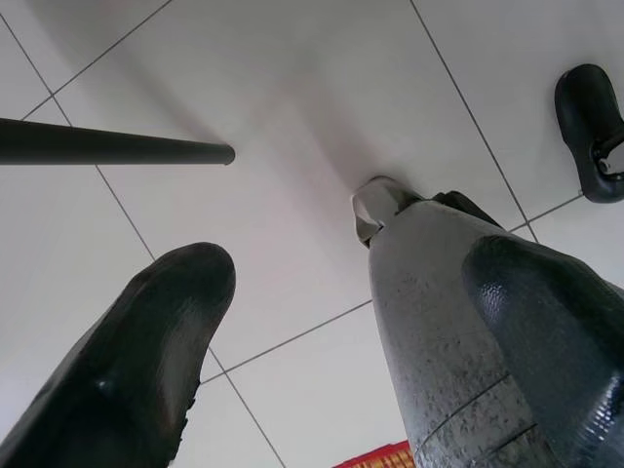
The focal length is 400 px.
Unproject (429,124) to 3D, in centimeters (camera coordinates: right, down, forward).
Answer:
(16.3, -15.9, 57.6)

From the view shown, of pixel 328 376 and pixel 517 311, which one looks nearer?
pixel 517 311

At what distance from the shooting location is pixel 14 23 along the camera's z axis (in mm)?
622

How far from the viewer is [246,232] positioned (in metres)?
0.635

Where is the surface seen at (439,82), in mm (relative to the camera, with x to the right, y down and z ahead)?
(172, -214, 559)

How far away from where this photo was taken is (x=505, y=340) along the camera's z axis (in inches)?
3.38

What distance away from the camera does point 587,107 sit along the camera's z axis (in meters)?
0.536

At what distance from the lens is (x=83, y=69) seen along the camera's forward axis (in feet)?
2.019

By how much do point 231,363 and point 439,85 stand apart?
54.9cm

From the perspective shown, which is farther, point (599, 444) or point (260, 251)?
point (260, 251)

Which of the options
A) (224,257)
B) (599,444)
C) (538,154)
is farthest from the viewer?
(538,154)

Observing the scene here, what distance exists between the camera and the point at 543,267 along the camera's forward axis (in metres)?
0.075

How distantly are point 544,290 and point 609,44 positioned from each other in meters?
0.648

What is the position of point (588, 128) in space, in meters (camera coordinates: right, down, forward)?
(0.368, -0.144, 0.539)

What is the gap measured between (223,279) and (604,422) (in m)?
0.075

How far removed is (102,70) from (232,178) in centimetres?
26.1

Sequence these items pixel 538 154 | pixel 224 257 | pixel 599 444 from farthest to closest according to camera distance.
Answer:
pixel 538 154, pixel 224 257, pixel 599 444

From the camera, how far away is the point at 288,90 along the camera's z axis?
58.4 cm

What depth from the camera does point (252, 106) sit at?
23.39 inches

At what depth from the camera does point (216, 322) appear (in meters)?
0.095

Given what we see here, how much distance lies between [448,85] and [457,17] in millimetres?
91

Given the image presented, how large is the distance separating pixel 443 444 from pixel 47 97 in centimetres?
75.6

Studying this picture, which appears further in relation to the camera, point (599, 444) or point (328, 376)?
point (328, 376)
